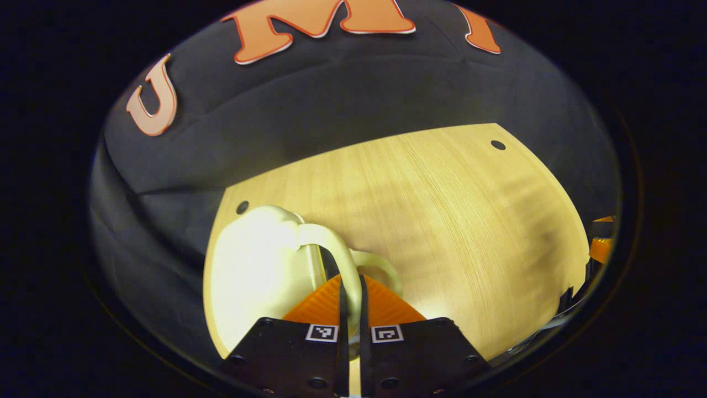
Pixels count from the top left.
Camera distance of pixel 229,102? 240 mm.
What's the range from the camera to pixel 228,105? 246 mm.
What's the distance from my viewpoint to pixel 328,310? 90 mm.
